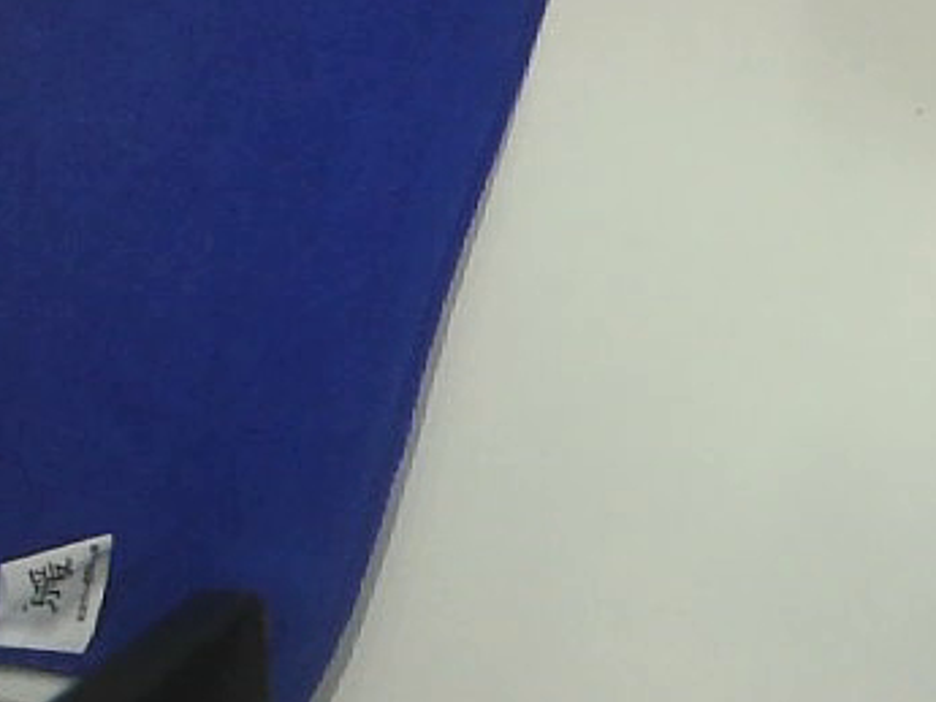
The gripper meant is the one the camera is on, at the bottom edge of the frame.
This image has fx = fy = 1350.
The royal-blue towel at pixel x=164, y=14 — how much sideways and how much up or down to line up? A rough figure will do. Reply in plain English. Needs 16 cm left and 1 cm up to point at the royal-blue towel at pixel x=164, y=14.
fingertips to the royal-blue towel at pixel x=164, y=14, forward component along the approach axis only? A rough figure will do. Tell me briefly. Looks like 37 cm.
